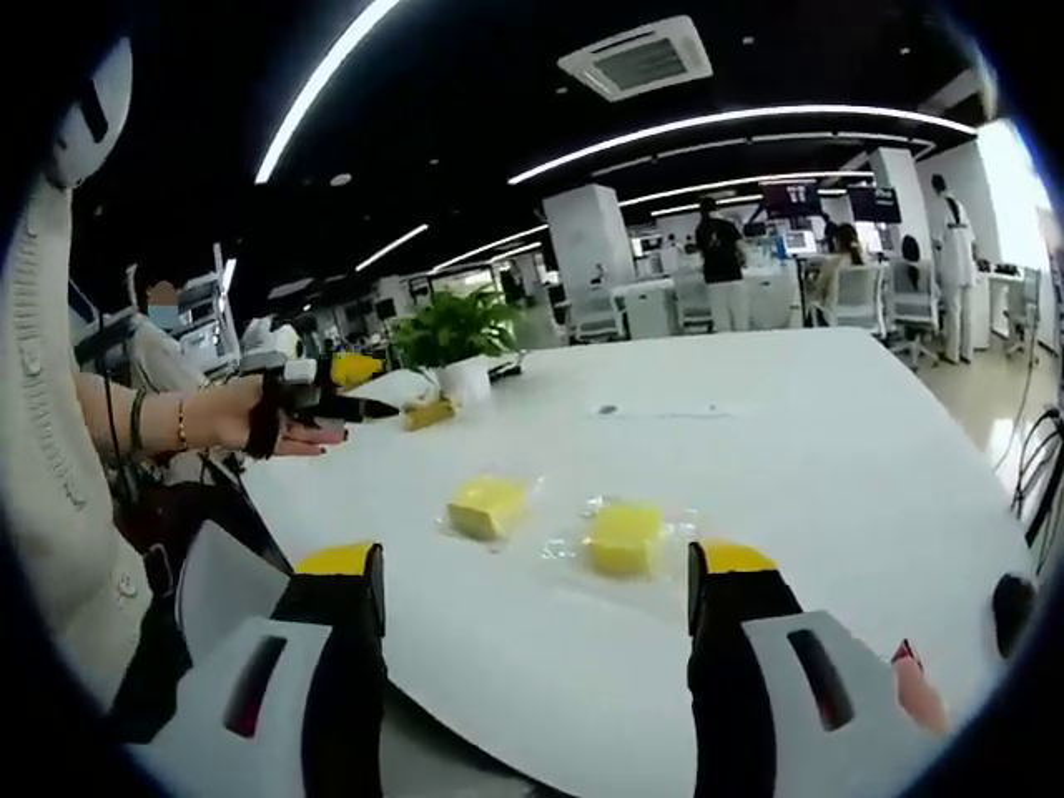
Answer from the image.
Operator: Looking at the picture, what's the actual width of the green plant located at (456, 328), in cm?
Robot: 18.5 cm
Operator: What distance separates the green plant located at (456, 328) from the camera, in cm?
Robot: 89.9 cm
Operator: depth from camera for the round yellow silicone block located at (625, 531)
Use cm.
Robot: 31.4 cm
